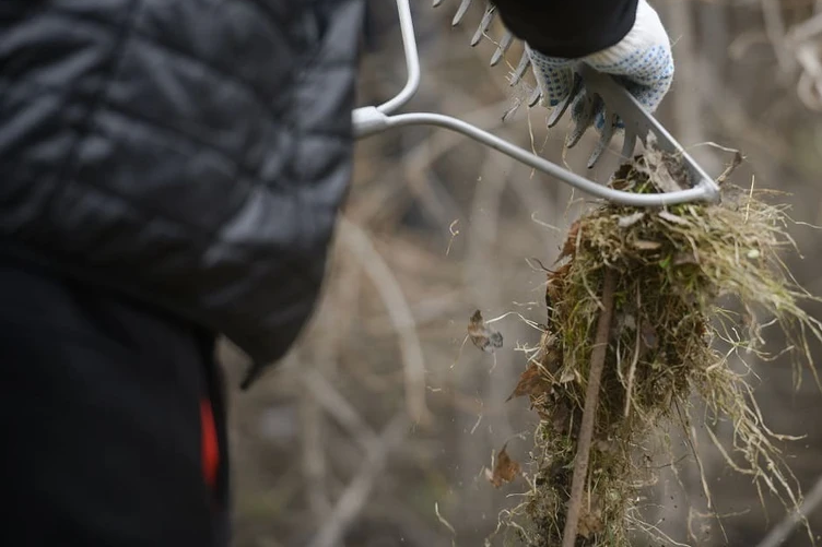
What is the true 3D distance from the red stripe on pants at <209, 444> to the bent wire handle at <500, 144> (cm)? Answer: Close to 37 centimeters.
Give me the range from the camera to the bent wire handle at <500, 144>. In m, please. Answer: 1.26 meters from the camera.
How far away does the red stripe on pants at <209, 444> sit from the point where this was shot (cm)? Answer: Its depth is about 102 centimeters.
